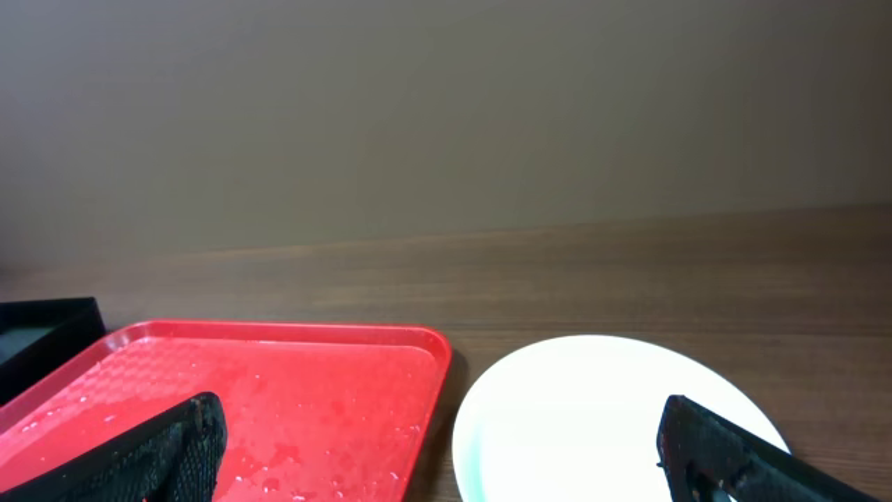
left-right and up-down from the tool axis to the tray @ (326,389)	Left 0.099 m, down 0.197 m.
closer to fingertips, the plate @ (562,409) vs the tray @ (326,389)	The plate.
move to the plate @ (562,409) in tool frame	Right 0.083 m, down 0.163 m, forward 0.171 m.
